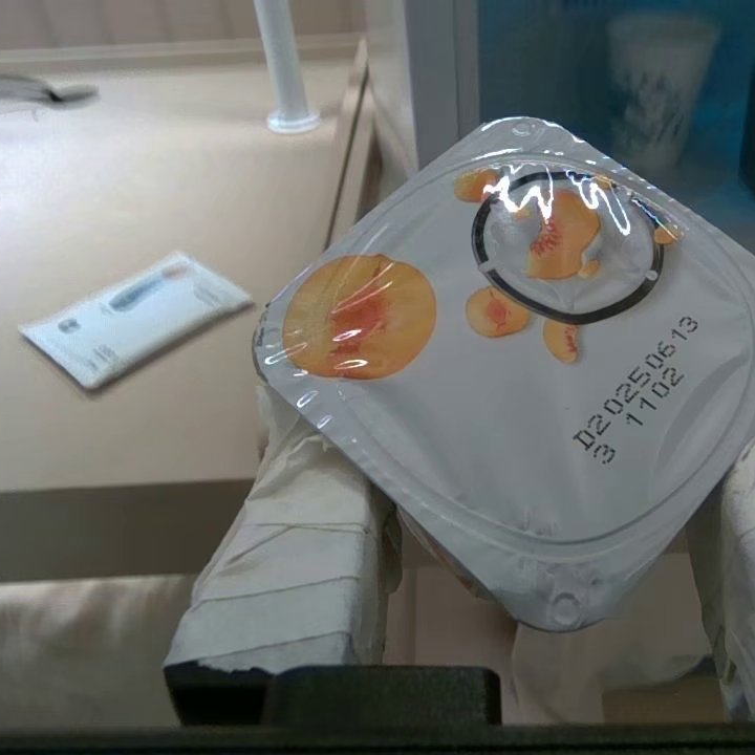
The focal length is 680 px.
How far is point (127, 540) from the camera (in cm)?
38.9
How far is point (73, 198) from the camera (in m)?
0.605
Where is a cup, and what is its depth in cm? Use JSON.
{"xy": [664, 43], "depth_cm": 42.9}
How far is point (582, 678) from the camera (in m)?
0.708
